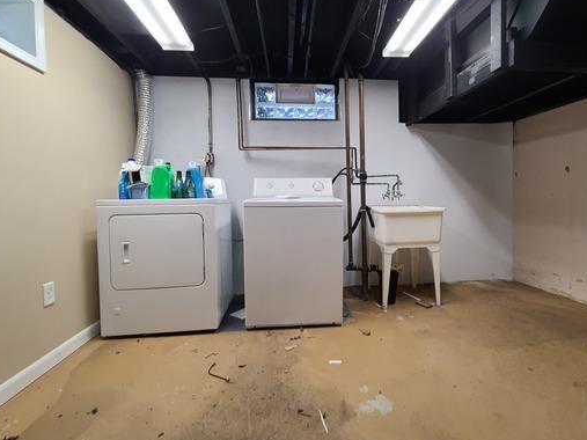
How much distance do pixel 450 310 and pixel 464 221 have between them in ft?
3.47

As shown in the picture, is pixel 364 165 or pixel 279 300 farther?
pixel 364 165

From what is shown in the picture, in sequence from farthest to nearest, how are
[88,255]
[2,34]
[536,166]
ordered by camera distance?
[536,166] → [88,255] → [2,34]

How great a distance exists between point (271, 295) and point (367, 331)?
68 centimetres

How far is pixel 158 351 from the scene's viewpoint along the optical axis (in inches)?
66.8

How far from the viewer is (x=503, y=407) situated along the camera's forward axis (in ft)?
3.39

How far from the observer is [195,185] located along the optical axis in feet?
6.82

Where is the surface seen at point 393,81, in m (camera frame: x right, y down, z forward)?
(1.01, -1.39, 2.48)

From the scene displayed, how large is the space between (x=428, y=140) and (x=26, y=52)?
9.56ft

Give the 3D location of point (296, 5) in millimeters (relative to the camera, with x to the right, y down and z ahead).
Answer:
(34, -1384, 1634)

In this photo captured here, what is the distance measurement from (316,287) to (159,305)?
1027mm

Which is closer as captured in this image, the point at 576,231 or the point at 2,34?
the point at 2,34

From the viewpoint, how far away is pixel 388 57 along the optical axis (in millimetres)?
1952

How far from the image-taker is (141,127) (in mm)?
2385

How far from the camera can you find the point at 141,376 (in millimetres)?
1458

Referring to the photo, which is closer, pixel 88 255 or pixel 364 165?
pixel 88 255

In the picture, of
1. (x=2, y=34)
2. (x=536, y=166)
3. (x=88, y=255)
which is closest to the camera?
(x=2, y=34)

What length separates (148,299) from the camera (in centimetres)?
185

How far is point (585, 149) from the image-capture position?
1833mm

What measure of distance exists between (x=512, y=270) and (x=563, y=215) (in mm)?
778

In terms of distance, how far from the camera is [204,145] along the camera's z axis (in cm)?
254

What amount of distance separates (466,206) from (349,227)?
4.18 feet

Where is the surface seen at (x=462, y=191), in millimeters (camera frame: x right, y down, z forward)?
(1764, -299, 2537)
